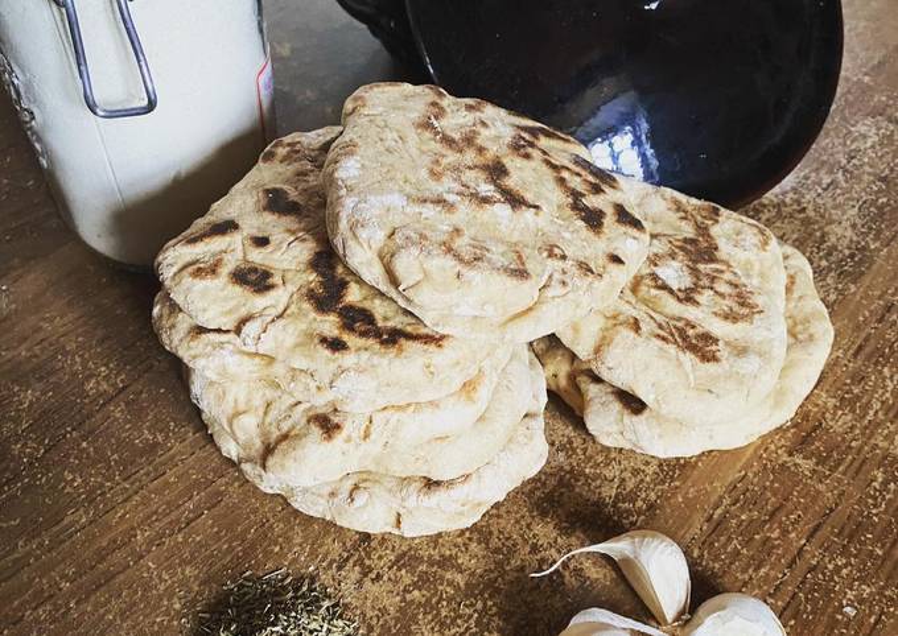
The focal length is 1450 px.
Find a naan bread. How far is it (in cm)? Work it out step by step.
Location: (415, 494)
Edge pixels: (251, 480), (544, 462)
Size in the image = √((544 − 251)² + (480 − 462)²) = 294 px
True size ≈ 9.6 cm
Depth = focal length × true size ÷ size in the image = 1450 × 9.6 ÷ 294 = 47.3 cm
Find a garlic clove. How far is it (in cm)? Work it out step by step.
Location: (647, 570)
Edge pixels: (580, 548), (690, 594)
Size in the image = √((690 − 580)² + (594 − 548)²) = 119 px
True size ≈ 3.9 cm
Depth = focal length × true size ÷ size in the image = 1450 × 3.9 ÷ 119 = 47.5 cm
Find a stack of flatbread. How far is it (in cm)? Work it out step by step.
Location: (454, 300)
Edge pixels: (153, 310), (824, 316)
Size in the image = √((824 − 153)² + (316 − 310)²) = 671 px
True size ≈ 21.6 cm
Depth = focal length × true size ÷ size in the image = 1450 × 21.6 ÷ 671 = 46.7 cm
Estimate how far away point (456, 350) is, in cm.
44.1
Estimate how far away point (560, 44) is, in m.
0.549
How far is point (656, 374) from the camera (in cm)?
47.1
